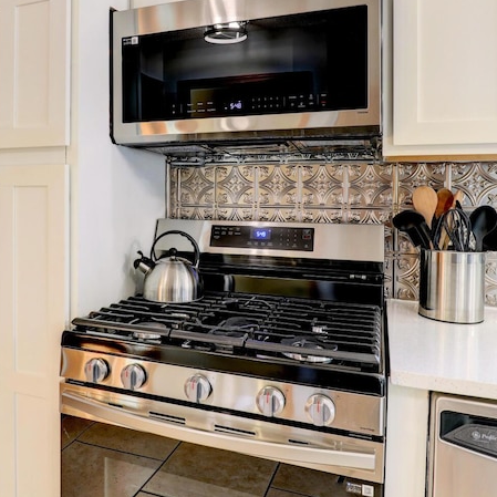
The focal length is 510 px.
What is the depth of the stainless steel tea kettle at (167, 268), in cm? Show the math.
Edges: (170, 229), (170, 304)
Real size ≈ 23.4 cm
Apparent size = 304 - 229 = 75 px
Depth = focal length * real size / apparent size = 510 * 23.4 / 75 = 159.1 cm
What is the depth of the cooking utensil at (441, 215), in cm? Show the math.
Edges: (448, 188), (438, 247)
Real size ≈ 18.0 cm
Apparent size = sqrt((448 - 438)^2 + (247 - 188)^2) = 60 px
Depth = focal length * real size / apparent size = 510 * 18.0 / 60 = 153.0 cm
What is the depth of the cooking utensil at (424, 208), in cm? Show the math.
Edges: (428, 186), (428, 227)
Real size ≈ 12.2 cm
Apparent size = 227 - 186 = 41 px
Depth = focal length * real size / apparent size = 510 * 12.2 / 41 = 151.8 cm
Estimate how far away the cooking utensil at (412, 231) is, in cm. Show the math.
Edges: (395, 214), (431, 248)
Real size ≈ 15.0 cm
Apparent size = sqrt((431 - 395)^2 + (248 - 214)^2) = 50 px
Depth = focal length * real size / apparent size = 510 * 15.0 / 50 = 153.0 cm
